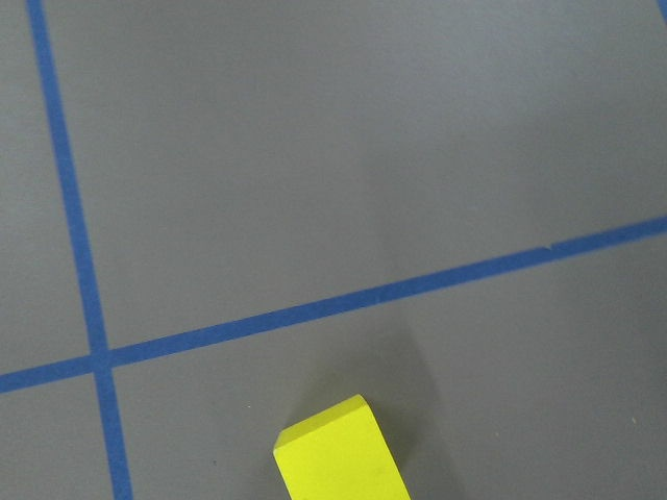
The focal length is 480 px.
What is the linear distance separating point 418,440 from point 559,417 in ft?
0.270

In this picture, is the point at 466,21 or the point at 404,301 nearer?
the point at 404,301

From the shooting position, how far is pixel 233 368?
0.274 metres

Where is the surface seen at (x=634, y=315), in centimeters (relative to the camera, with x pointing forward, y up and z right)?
(28.7, -3.8, 17.9)

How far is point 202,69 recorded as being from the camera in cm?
30.3

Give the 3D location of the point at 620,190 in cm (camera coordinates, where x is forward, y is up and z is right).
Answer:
(29.9, 3.8, 17.8)

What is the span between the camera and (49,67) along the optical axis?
11.78 inches

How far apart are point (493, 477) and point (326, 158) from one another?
0.680 feet

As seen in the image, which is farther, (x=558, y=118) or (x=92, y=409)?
(x=558, y=118)

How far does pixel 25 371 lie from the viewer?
0.270 meters

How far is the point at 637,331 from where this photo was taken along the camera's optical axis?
28.5cm

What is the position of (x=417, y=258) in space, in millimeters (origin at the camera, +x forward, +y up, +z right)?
(288, -4, 50)

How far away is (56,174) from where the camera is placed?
0.289 meters

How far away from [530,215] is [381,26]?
0.153 m

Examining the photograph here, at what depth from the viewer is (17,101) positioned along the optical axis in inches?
11.61

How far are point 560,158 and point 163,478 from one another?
0.299 metres

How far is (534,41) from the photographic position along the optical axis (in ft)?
1.029

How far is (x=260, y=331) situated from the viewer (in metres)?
0.278

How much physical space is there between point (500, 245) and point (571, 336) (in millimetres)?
67

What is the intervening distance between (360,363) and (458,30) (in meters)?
0.220

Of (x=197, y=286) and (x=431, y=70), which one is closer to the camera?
(x=197, y=286)
